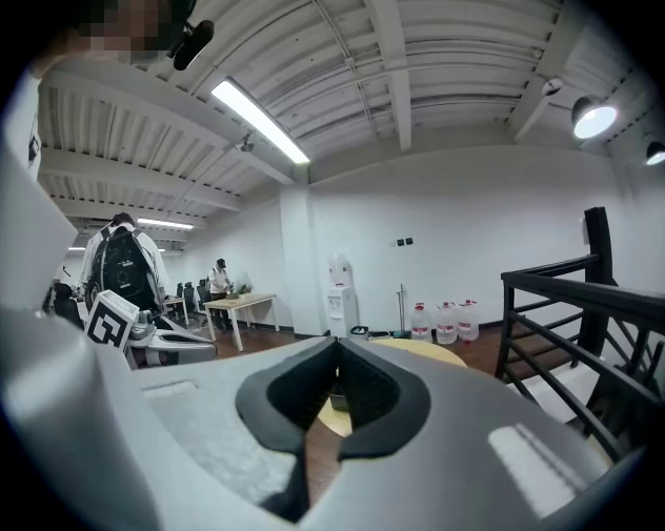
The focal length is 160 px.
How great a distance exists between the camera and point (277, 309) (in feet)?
9.152

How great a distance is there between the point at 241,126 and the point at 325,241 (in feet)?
6.331

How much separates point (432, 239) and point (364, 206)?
3.440ft

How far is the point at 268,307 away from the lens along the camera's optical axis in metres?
2.881

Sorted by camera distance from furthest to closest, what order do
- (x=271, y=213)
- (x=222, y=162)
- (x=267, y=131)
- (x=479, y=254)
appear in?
(x=271, y=213)
(x=222, y=162)
(x=479, y=254)
(x=267, y=131)

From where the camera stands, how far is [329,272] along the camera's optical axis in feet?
7.100

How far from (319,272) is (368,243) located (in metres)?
0.870

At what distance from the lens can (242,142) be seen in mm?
1199

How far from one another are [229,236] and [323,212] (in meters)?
2.393

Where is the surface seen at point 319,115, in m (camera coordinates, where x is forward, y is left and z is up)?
(1.439, 0.172, 1.795)

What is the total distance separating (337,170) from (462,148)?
1.930 m

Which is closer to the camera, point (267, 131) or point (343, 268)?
point (267, 131)

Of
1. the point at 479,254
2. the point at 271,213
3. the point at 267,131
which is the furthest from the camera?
the point at 271,213

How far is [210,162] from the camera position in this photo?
1.804 meters

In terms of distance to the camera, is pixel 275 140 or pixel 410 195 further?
pixel 410 195

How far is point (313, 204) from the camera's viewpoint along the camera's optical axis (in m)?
2.473

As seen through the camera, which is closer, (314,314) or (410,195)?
(410,195)

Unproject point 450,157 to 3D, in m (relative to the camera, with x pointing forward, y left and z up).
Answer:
(1.609, -1.658, 1.516)

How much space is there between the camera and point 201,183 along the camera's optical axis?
7.326 feet

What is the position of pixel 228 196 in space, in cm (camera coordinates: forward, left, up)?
(277.6, 215.7, 141.8)

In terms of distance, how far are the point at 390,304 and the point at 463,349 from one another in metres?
1.075

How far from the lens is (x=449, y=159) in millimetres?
1621

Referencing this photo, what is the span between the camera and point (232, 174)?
2.272 metres
